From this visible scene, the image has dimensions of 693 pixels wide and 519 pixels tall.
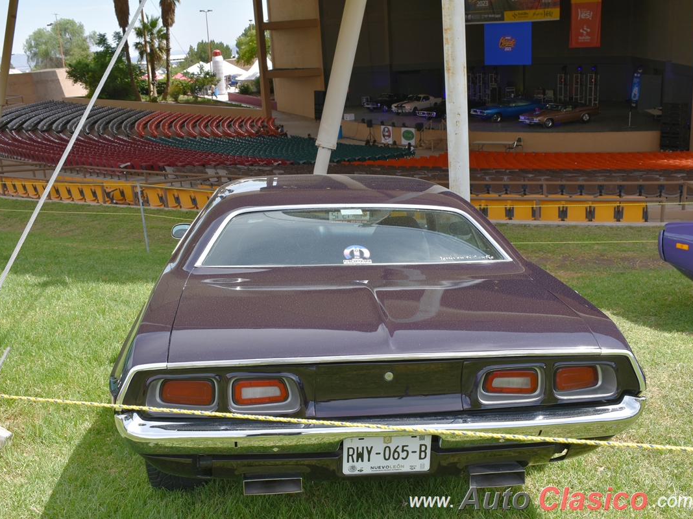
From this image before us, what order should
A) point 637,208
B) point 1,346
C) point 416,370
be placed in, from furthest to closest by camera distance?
point 637,208 > point 1,346 > point 416,370

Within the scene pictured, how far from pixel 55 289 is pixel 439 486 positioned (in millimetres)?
5061

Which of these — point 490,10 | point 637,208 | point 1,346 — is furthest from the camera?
point 490,10

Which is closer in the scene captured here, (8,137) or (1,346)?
(1,346)

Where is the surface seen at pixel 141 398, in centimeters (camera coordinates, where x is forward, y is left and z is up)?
(252, 80, -54)

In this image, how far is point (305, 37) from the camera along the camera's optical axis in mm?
45572

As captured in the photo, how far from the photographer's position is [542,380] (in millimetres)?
2628

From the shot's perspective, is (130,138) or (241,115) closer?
(130,138)

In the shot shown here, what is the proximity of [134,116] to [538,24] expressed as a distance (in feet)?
95.3

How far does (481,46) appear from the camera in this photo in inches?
1765

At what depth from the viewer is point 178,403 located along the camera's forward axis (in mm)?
2565

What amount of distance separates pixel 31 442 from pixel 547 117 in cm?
3547

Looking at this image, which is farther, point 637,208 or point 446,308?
point 637,208

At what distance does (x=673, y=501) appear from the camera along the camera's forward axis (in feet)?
10.1

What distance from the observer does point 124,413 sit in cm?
257

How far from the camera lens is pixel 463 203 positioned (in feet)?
13.3

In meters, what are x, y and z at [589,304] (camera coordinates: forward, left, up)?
(3.11, -1.16, -0.22)

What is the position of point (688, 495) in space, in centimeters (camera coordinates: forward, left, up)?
(313, -164, -114)

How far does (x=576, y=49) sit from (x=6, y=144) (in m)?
35.7

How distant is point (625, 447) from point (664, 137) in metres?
31.9

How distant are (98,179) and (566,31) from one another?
1312 inches

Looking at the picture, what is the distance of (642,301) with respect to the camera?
6.78m

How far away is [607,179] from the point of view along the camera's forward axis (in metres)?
17.2
